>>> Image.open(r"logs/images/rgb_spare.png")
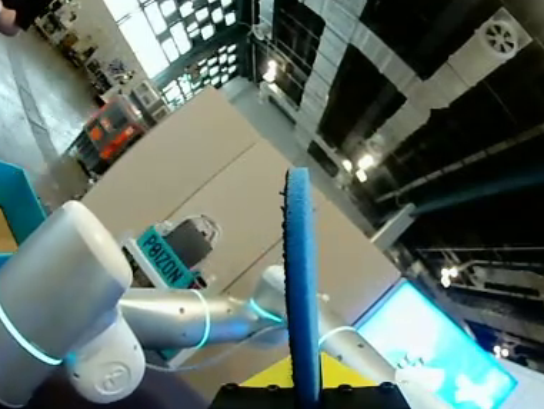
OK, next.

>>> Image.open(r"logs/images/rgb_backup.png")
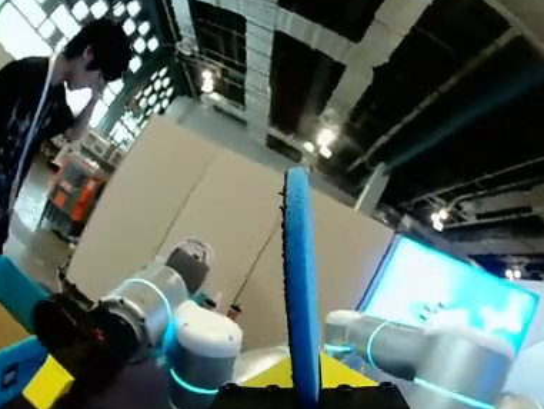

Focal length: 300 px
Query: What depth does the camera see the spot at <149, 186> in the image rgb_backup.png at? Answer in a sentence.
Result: In camera coordinates, the spot at <149, 186> in the image rgb_backup.png has a depth of 2.42 m.
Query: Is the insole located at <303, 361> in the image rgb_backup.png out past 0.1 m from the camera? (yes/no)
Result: no
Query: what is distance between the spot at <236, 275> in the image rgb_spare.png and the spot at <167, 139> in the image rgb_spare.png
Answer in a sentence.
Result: The 3D distance between the spot at <236, 275> in the image rgb_spare.png and the spot at <167, 139> in the image rgb_spare.png comes to 1.33 m.
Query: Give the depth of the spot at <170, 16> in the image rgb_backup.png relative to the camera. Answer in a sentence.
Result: The spot at <170, 16> in the image rgb_backup.png sits 7.09 m from the camera.
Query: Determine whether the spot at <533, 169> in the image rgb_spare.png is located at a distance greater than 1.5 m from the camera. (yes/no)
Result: yes
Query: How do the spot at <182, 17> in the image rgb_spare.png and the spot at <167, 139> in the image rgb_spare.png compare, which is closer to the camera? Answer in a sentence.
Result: Checking the spot at <182, 17> in the image rgb_spare.png against the spot at <167, 139> in the image rgb_spare.png, the one with less depth is the spot at <167, 139> in the image rgb_spare.png.
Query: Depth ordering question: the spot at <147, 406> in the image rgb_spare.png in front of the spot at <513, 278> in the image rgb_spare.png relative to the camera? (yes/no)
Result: yes
